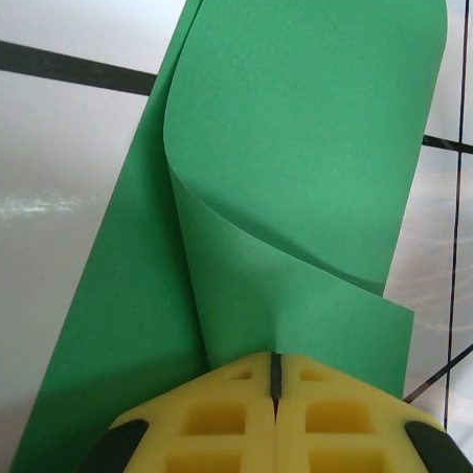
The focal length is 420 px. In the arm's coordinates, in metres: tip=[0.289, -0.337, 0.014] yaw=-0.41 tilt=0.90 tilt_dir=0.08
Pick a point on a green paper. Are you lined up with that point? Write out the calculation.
Green paper: pixel (294, 86)
Spot straight below the gripper: (258, 367)
Gap right in the image: about 0.009 m
Gap up in the image: about 0.066 m
Image right, in the arm's axes = (cos(yaw), sin(yaw)) = (cos(-0.41), sin(-0.41)) = (0.917, -0.399)
Image up, in the arm's axes = (-sin(yaw), cos(yaw)) = (0.399, 0.917)
Move = gap right * image right + gap up * image up = 0.009 * (0.917, -0.399) + 0.066 * (0.399, 0.917) = (0.035, 0.057) m
New position = tip + move = (0.289, -0.337) + (0.035, 0.057) = (0.324, -0.280) m
Length of the move = sqrt(0.035^2 + 0.057^2) = 0.067 m
Lined up (within 0.02 m)? 0.067 >= 0.02, so no
